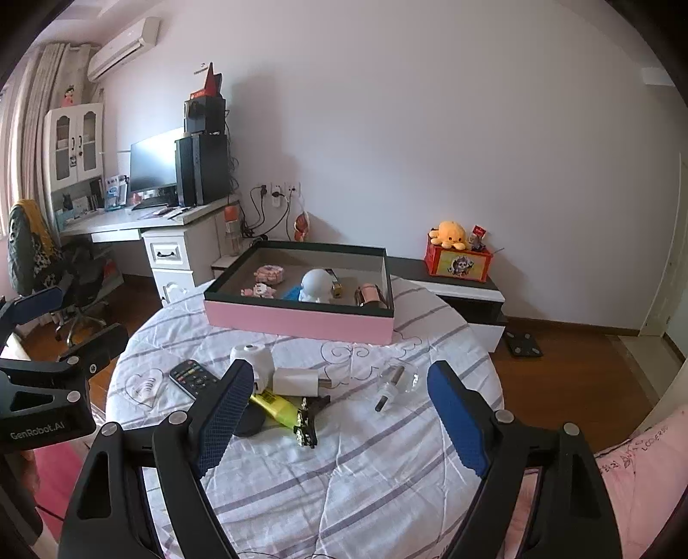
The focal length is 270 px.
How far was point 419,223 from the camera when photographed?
136.1 cm

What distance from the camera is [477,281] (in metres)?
1.24

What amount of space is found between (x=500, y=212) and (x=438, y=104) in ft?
2.24

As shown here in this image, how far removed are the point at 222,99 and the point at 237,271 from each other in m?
1.22

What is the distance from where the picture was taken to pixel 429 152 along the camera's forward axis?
1.17 m

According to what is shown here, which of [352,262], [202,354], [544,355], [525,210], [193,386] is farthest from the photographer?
[544,355]

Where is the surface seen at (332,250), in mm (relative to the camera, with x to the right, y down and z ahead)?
(-13, -92, 547)

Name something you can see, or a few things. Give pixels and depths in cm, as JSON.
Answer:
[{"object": "pink box", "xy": [301, 320], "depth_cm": 35.8}]

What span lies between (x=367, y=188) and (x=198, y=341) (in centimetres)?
120.4

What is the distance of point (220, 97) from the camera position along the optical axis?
1.01m

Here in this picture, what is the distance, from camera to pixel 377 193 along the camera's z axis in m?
1.32

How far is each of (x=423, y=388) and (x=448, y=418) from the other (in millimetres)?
222

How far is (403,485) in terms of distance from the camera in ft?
0.61

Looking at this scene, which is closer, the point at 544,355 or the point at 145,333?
the point at 145,333

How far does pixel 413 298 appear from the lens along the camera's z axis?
466 mm

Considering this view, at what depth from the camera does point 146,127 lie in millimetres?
1226

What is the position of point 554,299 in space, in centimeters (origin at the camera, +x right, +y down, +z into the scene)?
(153.7, 3.8, 142.6)

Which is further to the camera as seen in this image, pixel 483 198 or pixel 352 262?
pixel 483 198
